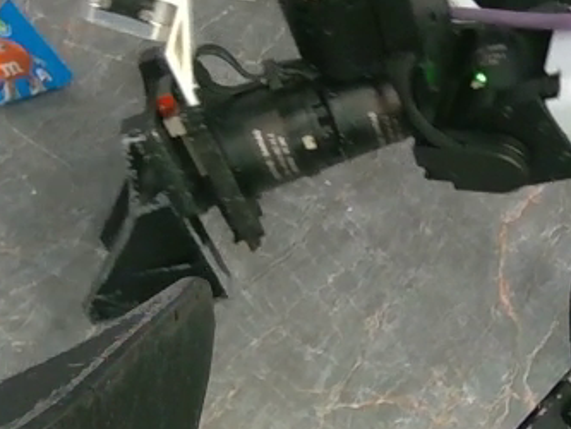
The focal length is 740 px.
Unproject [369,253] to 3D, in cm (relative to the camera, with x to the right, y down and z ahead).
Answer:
(6.0, 2.7, 51.9)

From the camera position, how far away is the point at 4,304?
44.4 cm

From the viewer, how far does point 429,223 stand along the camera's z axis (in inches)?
21.30

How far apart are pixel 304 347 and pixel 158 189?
17.2 centimetres

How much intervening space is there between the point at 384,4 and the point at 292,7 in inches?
1.57

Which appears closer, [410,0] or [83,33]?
[410,0]

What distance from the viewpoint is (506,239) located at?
55.5 cm

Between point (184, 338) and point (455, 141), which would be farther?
point (455, 141)

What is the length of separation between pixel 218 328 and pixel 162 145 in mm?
163

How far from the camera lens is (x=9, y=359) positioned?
0.434 m

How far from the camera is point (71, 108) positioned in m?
0.498

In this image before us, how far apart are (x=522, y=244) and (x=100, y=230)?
306mm

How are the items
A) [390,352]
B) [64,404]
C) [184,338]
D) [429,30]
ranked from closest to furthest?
[64,404], [184,338], [429,30], [390,352]

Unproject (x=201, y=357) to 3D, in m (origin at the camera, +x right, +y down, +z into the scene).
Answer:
(-0.015, 0.027, 0.145)

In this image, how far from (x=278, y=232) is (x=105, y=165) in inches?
4.64

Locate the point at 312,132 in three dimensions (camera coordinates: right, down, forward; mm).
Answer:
(14, -39, 359)

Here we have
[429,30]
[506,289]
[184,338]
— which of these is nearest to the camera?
[184,338]

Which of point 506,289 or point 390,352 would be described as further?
point 506,289

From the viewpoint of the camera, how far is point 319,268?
504 mm

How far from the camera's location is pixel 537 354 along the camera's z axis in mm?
525

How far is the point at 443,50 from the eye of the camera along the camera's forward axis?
341mm

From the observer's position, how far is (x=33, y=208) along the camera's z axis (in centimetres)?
46.9

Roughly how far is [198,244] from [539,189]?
327 millimetres
